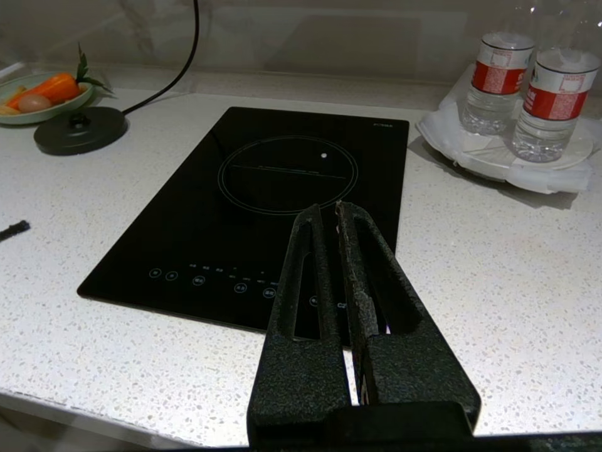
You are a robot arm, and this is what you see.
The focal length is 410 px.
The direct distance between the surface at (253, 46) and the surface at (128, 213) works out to 0.382 m.
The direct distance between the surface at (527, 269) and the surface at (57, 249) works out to 0.528 m.
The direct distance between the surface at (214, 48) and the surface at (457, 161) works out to 0.475 m.
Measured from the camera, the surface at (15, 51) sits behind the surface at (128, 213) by 0.299 m.
